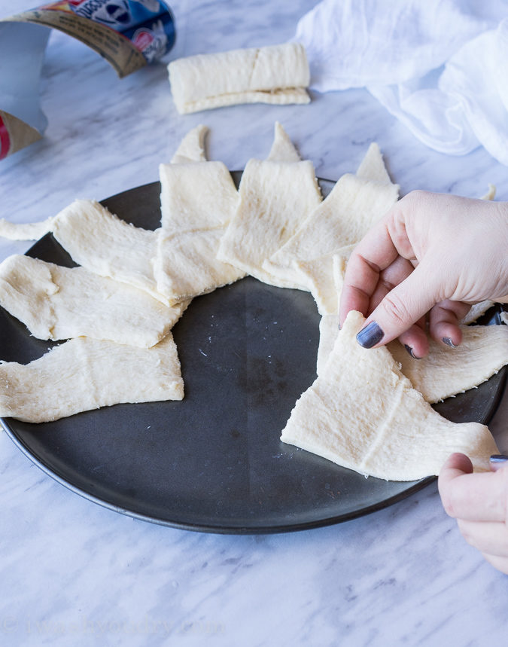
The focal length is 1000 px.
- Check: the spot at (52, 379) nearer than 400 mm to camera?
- nope
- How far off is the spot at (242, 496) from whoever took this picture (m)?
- 0.606 m
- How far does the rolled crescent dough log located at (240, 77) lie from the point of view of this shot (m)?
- 0.904 m
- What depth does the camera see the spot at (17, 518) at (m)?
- 0.617 m
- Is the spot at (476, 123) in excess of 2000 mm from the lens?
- nope
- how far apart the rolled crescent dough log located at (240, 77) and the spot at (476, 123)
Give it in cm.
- 21.6 cm
